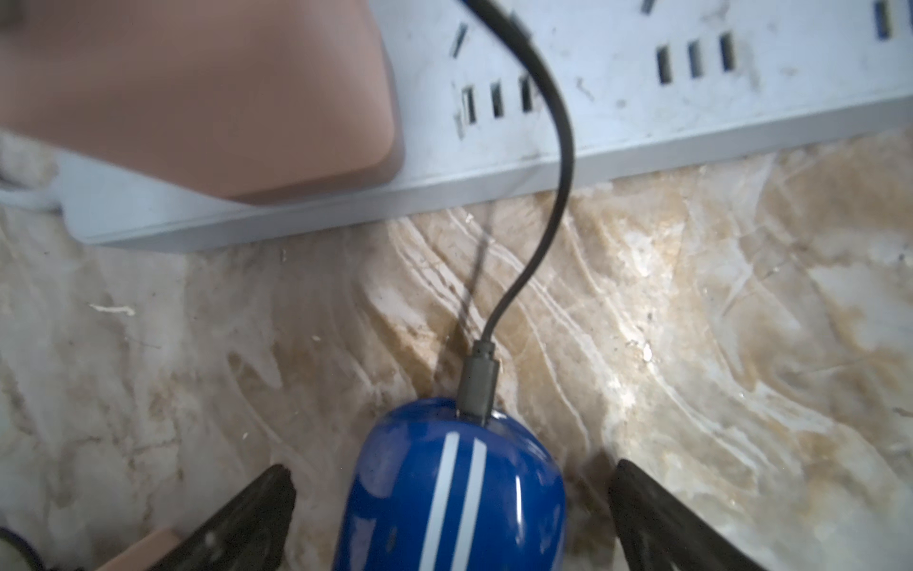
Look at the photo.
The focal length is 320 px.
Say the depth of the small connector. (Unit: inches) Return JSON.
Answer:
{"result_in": 3.1}
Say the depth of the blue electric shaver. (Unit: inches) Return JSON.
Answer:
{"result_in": 2.7}
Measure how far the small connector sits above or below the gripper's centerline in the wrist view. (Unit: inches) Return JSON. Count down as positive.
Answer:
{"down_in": -1.3}
